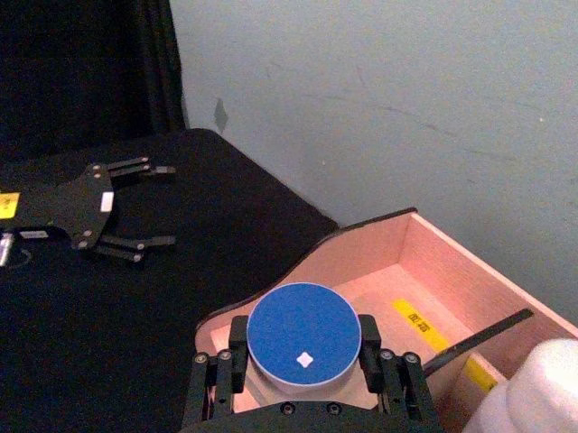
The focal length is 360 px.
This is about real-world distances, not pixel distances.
As the crow flies, point (x=533, y=389) to point (x=219, y=232) is 16.4 inches.
The depth of point (x=327, y=419) is 3.9 inches.
Point (x=219, y=232) appears at a camera distance of 19.3 inches.
Of point (x=457, y=34) and point (x=296, y=151), the camera is closer to point (x=457, y=34).
Seen from the camera, point (x=273, y=66) lies at a depth of 20.7 inches.
Seen from the camera, point (x=28, y=158) lies at a depth of 29.9 inches.
